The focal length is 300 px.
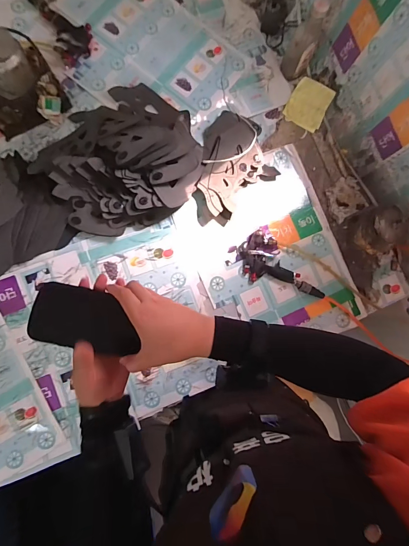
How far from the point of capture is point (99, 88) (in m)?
0.86

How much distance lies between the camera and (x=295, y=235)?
85.5cm

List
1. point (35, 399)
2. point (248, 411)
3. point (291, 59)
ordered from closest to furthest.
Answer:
point (248, 411) < point (35, 399) < point (291, 59)

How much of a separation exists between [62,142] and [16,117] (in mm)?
115

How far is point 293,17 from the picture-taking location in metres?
0.92

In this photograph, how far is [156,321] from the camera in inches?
15.61

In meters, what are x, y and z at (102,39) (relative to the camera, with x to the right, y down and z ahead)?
(-0.295, -0.672, 0.872)

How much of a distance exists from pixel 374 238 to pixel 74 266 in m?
0.77

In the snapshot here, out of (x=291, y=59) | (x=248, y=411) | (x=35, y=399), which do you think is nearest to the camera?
(x=248, y=411)

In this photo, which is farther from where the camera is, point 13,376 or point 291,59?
point 291,59

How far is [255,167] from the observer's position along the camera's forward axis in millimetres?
819

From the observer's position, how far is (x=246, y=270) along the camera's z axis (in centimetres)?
82.5

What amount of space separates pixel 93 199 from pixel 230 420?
23.63 inches

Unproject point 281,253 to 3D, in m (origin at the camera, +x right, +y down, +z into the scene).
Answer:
(0.212, -0.054, 0.837)

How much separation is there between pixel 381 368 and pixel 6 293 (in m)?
0.81

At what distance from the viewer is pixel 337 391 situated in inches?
15.94

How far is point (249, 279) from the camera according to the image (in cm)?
82.5

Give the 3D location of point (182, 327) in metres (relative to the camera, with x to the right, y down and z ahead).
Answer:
(-0.028, 0.071, 0.395)

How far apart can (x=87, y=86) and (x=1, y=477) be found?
103.0cm

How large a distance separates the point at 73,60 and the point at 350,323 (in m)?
1.07

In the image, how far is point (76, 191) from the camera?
0.76 metres

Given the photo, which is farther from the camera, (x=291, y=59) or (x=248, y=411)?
(x=291, y=59)

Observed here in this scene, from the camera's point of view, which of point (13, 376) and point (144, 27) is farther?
point (144, 27)
